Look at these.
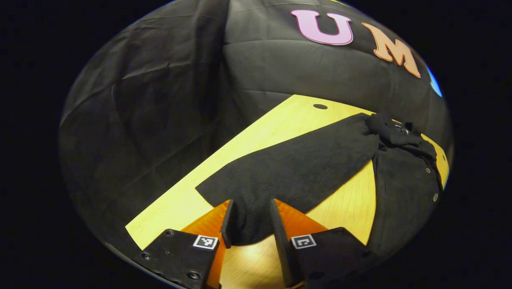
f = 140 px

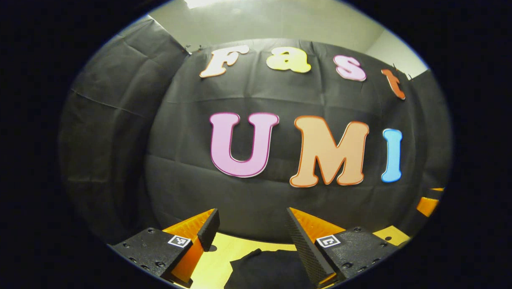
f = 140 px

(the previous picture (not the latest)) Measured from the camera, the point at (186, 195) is 15.1 cm away.
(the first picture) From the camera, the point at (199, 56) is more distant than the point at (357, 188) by 29.1 cm.
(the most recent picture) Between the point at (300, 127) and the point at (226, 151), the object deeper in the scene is the point at (226, 151).
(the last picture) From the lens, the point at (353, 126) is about 40.9 cm away.
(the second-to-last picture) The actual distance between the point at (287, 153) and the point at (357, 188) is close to 12.5 cm.
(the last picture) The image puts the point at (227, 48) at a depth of 74.5 cm.
